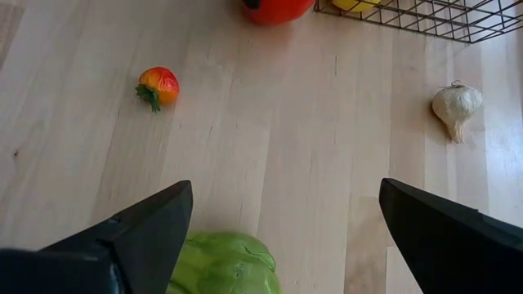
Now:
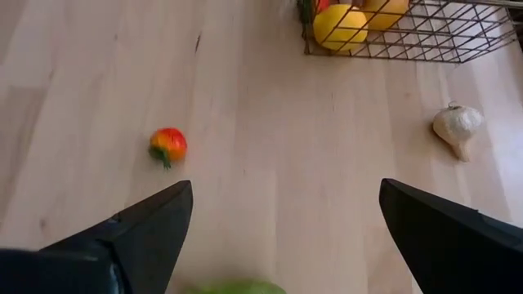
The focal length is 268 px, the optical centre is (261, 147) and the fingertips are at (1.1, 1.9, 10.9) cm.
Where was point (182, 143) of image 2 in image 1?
[174, 86]
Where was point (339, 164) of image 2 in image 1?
[334, 132]
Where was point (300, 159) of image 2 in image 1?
[295, 121]
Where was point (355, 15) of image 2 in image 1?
out of view
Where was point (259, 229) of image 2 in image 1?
[246, 186]
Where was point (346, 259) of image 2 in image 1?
[329, 223]
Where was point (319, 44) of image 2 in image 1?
[330, 1]
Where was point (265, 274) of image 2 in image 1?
[247, 228]
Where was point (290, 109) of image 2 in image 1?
[292, 67]
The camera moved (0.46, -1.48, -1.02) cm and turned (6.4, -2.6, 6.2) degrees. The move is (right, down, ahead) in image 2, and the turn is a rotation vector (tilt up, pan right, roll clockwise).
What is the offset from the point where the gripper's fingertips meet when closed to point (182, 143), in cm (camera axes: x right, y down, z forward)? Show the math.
Same point in image 1: (174, 86)
Lens distortion: small
Without the rotation = (174, 86) rotated by (-6.4, 2.6, -6.2) degrees = (184, 126)
Parallax in y = 126 - 143 = -17 px
Pixels from centre = 126 - 147 = -21 px
Depth = (focal length * move down - pixels from centre * move ahead) / parallax = (268 * (-1.48) - (-21) * (-1.02)) / (-17) = (-396.64 - 21.42) / (-17) = -418.06 / (-17) = 24.6 cm
Right of the camera = (x - centre x) * depth / focal length = (182 - 261) * 24.6 / 268 = -7.3 cm
Down from the camera = (y - centre y) * depth / focal length = (143 - 147) * 24.6 / 268 = -0.4 cm
From the fingertips = (right, down, depth) - fingertips = (-7.3, -0.4, 24.6) - (1.1, 1.9, 10.9) = (-8.4, -2.3, 13.7) cm
Between the fingers? no
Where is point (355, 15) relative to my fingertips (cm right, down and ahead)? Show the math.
Same point in image 1: out of view, so can't triangulate
Estimated depth ~ 29.7 cm
Right of the camera ~ 10.7 cm
Down from the camera ~ -14.9 cm
From the fingertips = (right, down, depth) - fingertips = (10.7, -14.9, 29.7) - (1.1, 1.9, 10.9) = (9.6, -16.8, 18.8) cm
Between the fingers? no
